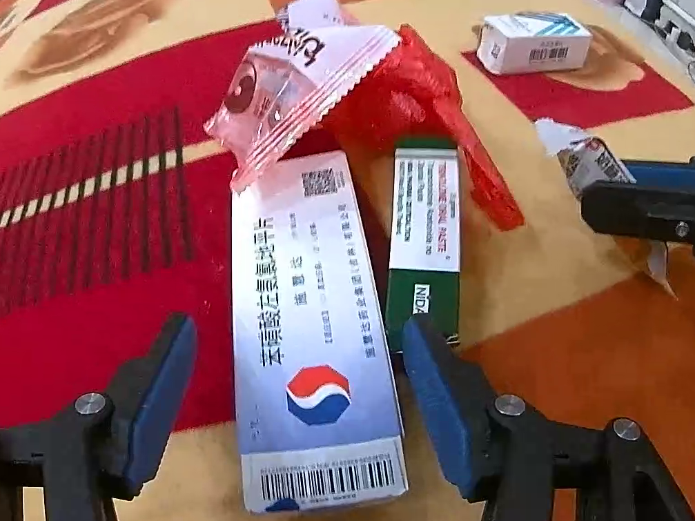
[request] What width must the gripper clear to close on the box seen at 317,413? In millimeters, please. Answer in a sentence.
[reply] The width of the box seen at 317,413 is 46 millimeters.
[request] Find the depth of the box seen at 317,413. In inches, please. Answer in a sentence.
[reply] The distance between the lens and the box seen at 317,413 is 4.4 inches.
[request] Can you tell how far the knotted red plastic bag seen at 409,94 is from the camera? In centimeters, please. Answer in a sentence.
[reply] The distance from the camera to the knotted red plastic bag seen at 409,94 is 15.4 centimeters.
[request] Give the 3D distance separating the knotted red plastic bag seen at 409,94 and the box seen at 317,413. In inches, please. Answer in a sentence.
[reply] Measured in 3D, the distance from the knotted red plastic bag seen at 409,94 to the box seen at 317,413 is 4.6 inches.
